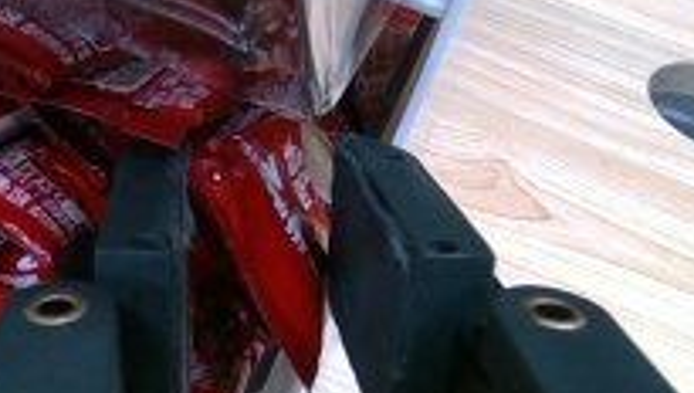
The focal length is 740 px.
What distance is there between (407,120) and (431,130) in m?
0.177

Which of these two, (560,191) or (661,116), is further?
(661,116)

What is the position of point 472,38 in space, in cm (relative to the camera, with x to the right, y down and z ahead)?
(4.9, -6.5, 31.5)

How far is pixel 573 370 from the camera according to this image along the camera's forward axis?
0.068 metres

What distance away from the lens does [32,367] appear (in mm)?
60

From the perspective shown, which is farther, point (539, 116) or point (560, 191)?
point (539, 116)

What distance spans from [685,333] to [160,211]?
0.209 meters

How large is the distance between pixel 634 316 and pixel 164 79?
20.0cm

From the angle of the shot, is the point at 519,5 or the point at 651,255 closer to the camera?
the point at 651,255

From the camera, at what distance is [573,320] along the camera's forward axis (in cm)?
7.7

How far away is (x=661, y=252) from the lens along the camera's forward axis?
26.3 cm

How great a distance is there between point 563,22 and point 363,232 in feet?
0.887

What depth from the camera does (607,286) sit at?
0.820 feet

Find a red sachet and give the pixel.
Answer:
(269,221)

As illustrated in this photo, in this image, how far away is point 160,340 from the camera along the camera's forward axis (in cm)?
7.4

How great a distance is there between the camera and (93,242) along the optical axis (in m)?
0.103

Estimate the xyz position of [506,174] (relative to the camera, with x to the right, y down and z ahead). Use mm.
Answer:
(53, -8, 272)

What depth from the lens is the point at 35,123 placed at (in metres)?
0.122
